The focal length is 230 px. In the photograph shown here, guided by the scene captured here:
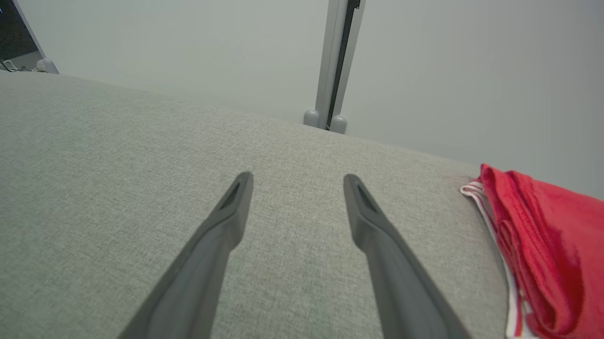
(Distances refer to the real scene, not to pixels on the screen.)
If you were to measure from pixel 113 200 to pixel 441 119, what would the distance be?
0.569m

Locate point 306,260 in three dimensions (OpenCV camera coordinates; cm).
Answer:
(0.4, 6.2, 15.2)

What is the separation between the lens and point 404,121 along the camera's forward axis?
523 mm

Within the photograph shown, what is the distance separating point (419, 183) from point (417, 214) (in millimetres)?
46

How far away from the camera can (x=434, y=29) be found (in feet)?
1.325

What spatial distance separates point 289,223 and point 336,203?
0.045 meters

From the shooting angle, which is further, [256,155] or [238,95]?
[238,95]

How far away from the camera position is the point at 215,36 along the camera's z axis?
0.534 meters

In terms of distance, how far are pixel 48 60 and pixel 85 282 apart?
108.8 centimetres

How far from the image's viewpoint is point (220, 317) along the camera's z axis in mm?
123

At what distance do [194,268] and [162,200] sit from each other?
140 millimetres

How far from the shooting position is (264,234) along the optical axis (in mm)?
164

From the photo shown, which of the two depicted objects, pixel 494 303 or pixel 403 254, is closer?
pixel 403 254

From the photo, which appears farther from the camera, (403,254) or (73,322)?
(73,322)

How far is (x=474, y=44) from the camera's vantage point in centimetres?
39.7

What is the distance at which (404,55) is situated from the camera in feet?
1.457

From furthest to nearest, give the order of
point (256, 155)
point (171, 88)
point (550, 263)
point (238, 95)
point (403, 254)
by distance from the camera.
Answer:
point (171, 88) > point (238, 95) > point (256, 155) > point (550, 263) > point (403, 254)

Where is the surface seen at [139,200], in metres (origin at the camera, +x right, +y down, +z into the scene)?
(-0.125, 0.026, 0.176)

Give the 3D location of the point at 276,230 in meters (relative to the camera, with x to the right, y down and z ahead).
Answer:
(-0.018, 0.047, 0.167)

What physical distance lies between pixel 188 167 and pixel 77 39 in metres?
0.832

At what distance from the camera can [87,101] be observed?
30.4 cm

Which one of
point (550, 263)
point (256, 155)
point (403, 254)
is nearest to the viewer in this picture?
point (403, 254)

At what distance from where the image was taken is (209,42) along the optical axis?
1.796 feet
